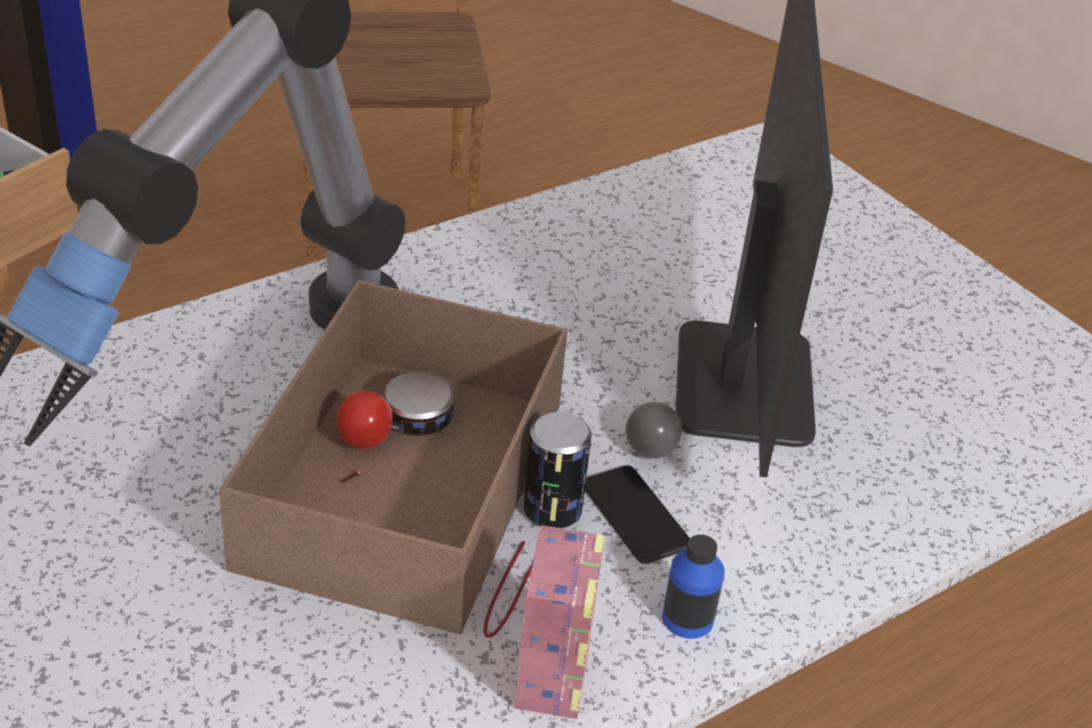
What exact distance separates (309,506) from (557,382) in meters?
0.325

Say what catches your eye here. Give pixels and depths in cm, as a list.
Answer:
- can (420, 403): 174.8 cm

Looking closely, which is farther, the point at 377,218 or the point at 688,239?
the point at 688,239

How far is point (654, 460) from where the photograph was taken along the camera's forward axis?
5.768 feet

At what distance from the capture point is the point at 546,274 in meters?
2.030

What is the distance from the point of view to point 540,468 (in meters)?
1.604

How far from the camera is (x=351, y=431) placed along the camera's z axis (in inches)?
66.66

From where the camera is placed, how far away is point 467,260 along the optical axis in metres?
2.041

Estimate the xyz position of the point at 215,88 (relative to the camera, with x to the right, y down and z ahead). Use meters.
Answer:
(-0.334, -0.279, 1.515)

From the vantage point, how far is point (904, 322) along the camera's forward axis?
200.5 centimetres

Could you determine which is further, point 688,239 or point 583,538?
point 688,239

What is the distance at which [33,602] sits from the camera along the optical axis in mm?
1525

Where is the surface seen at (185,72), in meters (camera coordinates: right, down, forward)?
(-1.022, -0.826, 4.248)

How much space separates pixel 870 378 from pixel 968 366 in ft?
0.458

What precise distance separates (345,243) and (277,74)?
29.1 centimetres

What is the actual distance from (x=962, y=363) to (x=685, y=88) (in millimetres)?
2582

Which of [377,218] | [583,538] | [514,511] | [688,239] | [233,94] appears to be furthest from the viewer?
[688,239]

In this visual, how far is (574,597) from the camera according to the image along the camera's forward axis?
1366 mm
